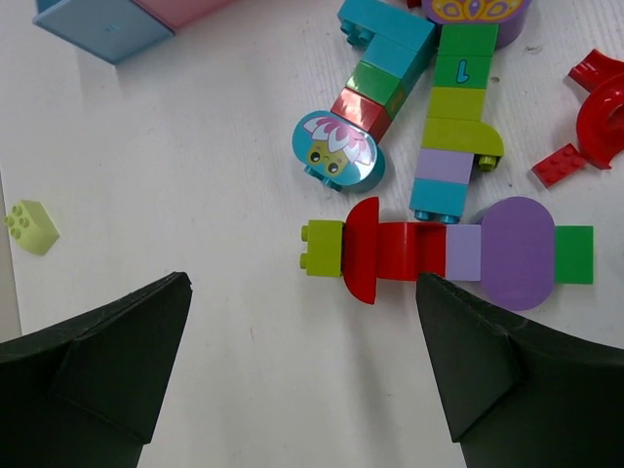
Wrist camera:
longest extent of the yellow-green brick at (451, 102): 31 millimeters
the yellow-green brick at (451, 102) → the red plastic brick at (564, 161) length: 75 millimeters
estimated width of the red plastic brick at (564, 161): 16 millimeters
